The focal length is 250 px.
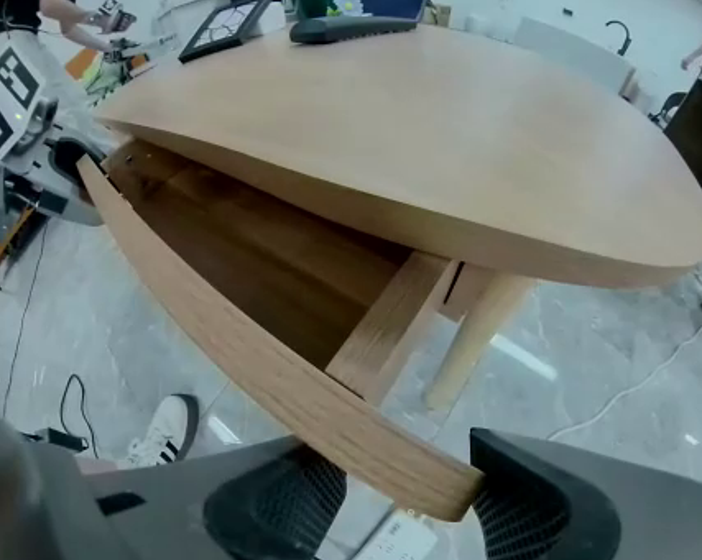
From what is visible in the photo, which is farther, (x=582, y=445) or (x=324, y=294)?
(x=582, y=445)

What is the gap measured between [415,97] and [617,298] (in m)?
0.834

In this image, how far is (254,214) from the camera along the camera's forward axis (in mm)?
193

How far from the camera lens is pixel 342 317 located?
14.4cm

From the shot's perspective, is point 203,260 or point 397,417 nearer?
point 203,260

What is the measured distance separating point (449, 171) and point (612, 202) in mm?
59

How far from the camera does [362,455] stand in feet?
0.216

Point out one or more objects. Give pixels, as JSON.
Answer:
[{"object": "power strip", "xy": [385, 547]}]

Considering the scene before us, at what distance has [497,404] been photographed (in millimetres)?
391

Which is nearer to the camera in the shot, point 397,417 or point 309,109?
point 309,109

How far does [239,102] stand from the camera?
0.111 m

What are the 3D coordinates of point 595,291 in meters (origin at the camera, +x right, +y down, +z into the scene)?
(0.680, 0.013, 0.485)

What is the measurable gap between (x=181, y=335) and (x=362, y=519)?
1.852 feet

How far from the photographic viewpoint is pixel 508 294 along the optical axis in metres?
0.137

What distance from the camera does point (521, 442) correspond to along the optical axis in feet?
0.211

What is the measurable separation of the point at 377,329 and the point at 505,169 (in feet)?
0.236

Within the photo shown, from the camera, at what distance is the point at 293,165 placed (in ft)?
0.231

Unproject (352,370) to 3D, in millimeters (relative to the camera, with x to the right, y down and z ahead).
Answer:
(0, 33, 87)
